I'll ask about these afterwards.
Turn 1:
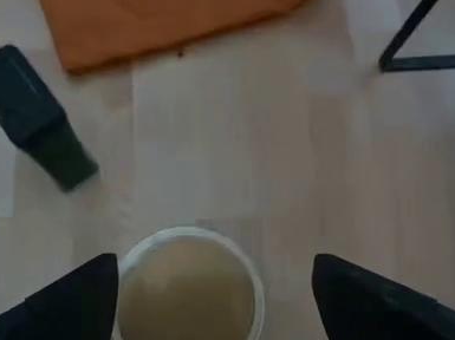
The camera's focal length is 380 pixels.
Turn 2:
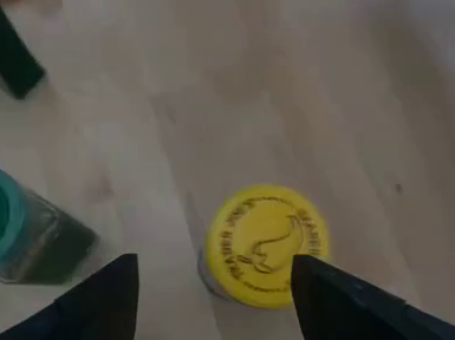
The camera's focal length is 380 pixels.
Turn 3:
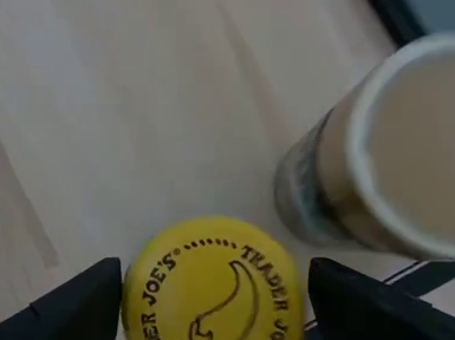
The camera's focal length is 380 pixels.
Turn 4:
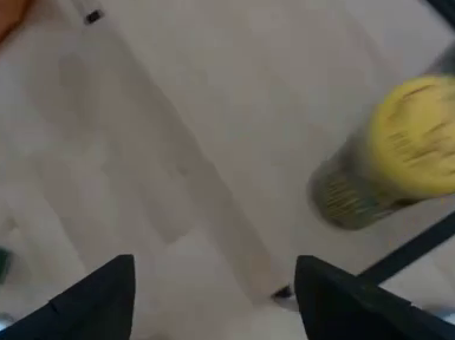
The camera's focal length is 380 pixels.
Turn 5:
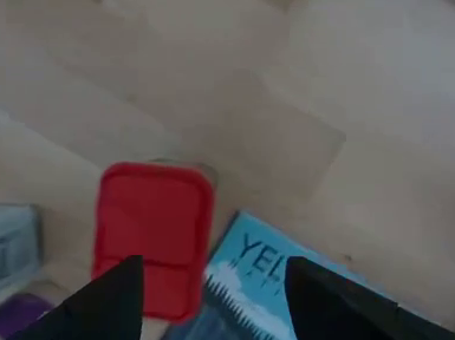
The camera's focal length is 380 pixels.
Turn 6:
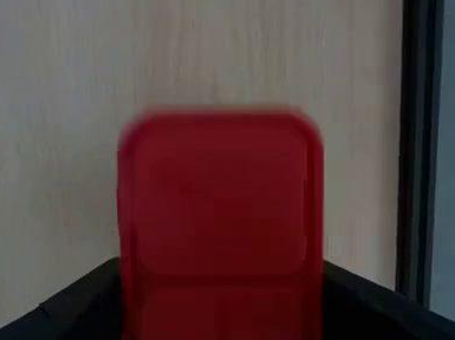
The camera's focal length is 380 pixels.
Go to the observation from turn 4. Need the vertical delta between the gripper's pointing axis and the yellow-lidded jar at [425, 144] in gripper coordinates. up: 2.6cm
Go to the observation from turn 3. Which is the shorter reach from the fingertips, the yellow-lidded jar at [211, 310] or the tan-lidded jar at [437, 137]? the yellow-lidded jar
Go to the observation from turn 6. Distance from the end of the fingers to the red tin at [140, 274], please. 2.9cm
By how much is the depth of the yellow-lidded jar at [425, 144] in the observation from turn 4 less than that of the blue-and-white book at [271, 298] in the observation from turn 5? 8.4cm
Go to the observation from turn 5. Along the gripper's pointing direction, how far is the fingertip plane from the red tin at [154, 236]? 5.0cm
